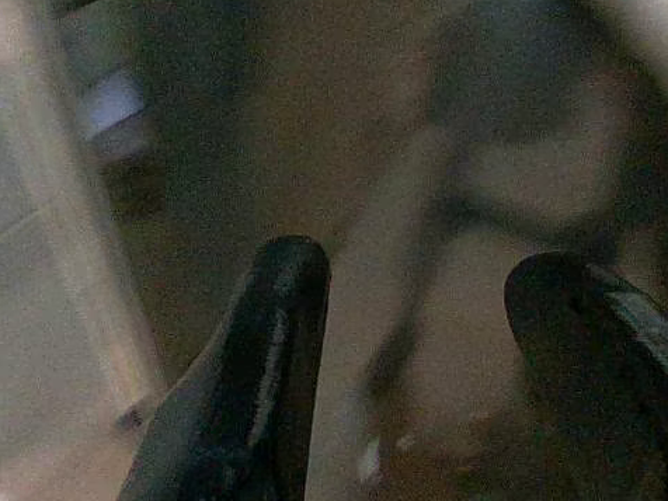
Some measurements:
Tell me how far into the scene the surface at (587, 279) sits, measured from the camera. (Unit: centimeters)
Roughly 8.0cm.
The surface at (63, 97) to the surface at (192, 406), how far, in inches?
Roughly 11.3in.
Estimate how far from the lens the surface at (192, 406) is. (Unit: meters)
Roughly 0.063m.
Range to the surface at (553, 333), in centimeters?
Roughly 8.2cm.
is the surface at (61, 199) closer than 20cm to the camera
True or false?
False.
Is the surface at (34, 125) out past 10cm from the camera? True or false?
True.
